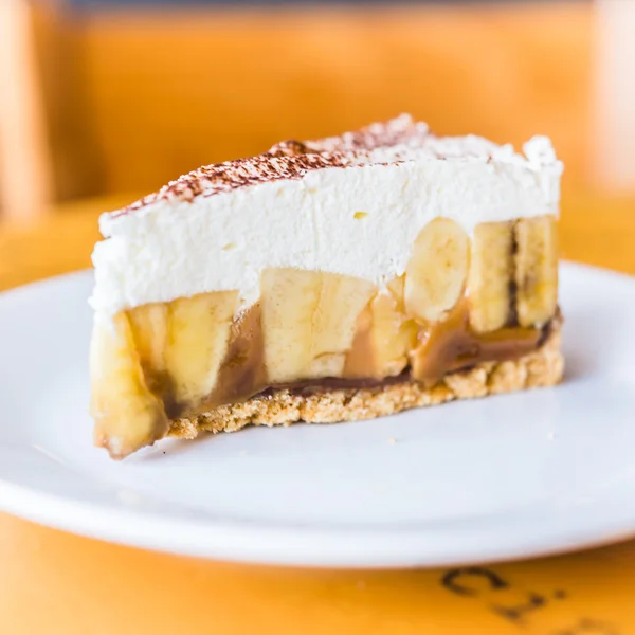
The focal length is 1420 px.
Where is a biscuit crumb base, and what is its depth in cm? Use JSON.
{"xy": [381, 395], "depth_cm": 32.5}
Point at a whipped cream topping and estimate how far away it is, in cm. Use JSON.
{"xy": [313, 211], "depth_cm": 31.3}
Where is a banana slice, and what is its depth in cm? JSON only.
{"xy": [122, 392], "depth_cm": 29.8}
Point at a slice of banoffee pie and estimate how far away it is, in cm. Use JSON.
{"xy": [326, 287], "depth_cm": 32.0}
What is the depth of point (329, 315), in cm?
32.0
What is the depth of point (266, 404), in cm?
31.7
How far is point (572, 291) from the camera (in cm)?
38.6
